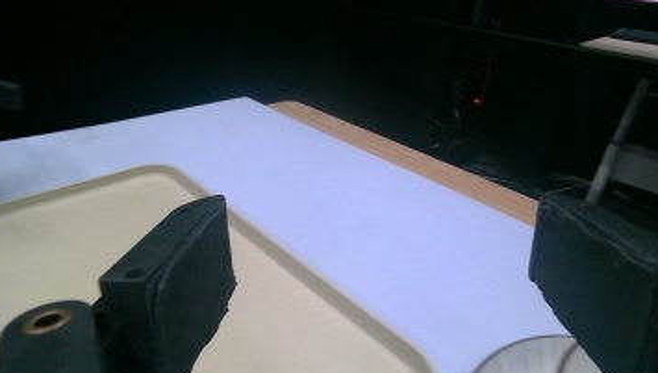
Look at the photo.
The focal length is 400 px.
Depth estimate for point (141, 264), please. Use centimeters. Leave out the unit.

6.7

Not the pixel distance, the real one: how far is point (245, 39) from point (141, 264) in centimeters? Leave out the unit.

111.8

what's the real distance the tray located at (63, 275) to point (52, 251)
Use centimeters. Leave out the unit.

3.7

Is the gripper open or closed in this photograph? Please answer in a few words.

The gripper is open.

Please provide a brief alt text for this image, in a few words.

Robot gripper above a white tabletop with a beige tray

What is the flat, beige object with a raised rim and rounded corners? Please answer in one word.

Tray

